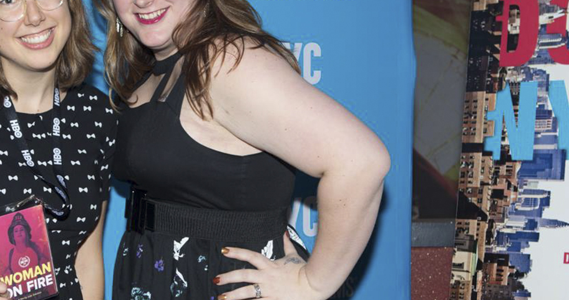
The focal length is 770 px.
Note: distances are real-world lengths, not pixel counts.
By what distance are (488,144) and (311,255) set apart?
1289mm

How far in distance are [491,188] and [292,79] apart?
1530mm

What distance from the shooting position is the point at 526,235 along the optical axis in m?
2.91

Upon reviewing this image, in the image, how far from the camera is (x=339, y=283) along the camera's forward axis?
1891 millimetres

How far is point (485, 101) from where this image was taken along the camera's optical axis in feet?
9.68

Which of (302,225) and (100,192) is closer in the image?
(100,192)

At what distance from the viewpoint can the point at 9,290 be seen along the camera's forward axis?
1.60 meters

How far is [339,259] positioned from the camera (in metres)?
1.86

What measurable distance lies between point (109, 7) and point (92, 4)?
0.34 metres

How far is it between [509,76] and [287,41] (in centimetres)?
87

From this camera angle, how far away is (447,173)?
15.9 feet

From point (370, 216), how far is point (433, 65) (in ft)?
10.2

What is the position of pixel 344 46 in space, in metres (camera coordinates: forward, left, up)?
(2.74, -0.21, 0.37)

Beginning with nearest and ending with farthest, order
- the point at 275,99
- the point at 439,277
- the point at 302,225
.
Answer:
the point at 275,99 < the point at 302,225 < the point at 439,277

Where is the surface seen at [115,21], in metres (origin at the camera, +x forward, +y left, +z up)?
(2.05, 0.45, 0.35)

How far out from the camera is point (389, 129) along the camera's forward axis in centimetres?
286

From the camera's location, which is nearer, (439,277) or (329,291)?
(329,291)

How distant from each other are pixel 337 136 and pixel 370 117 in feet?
3.84

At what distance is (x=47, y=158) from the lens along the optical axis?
1779mm

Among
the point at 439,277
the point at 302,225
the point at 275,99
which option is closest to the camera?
the point at 275,99

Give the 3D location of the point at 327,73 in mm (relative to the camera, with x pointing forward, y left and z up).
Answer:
(2720, -152, 269)

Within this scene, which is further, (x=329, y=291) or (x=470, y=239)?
(x=470, y=239)

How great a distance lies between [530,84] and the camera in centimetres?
288
